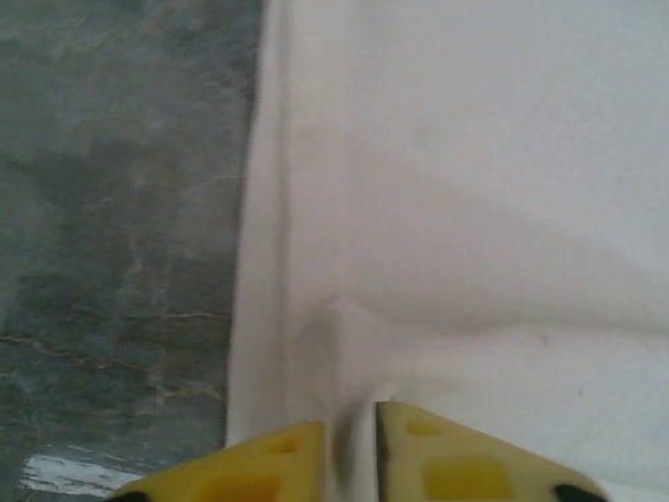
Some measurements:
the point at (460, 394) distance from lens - 172 millimeters
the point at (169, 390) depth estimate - 144 millimeters
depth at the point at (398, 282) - 165 millimeters
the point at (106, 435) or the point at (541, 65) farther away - The point at (541, 65)
